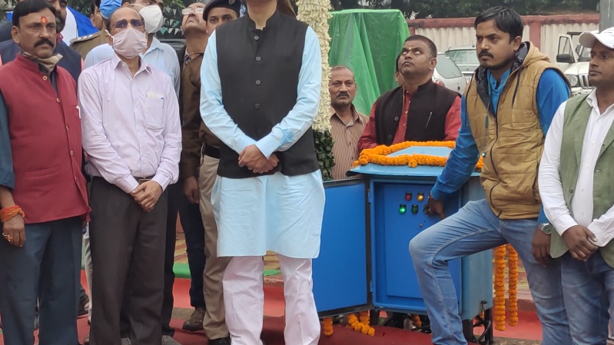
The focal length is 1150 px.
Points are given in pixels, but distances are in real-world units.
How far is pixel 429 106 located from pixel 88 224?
2.24 metres

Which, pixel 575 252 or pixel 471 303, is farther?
pixel 471 303

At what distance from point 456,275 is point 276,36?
1634 mm

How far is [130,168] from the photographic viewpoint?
5.29 metres

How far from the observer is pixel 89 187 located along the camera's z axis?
533 cm

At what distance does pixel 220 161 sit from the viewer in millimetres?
5655

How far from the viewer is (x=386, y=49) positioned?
49.7 ft

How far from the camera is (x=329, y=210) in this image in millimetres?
6260

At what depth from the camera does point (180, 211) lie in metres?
6.53

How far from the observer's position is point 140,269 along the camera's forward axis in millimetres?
5444

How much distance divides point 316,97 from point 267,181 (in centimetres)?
47

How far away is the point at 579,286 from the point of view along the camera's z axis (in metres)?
5.08

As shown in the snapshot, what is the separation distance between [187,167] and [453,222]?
4.86 feet

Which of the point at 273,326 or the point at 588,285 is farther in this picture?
the point at 273,326

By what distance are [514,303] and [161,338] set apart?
2166mm

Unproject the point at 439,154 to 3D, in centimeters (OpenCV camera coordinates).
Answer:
(71, -9, 626)

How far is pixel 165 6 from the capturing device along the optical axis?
19.0m

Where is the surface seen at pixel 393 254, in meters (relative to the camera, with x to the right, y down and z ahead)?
(0.47, 0.45, 6.38)

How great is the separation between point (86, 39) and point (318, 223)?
7.12 feet

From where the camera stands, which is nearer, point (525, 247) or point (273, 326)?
point (525, 247)

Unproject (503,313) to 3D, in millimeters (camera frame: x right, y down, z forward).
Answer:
(1105, 796, 6572)
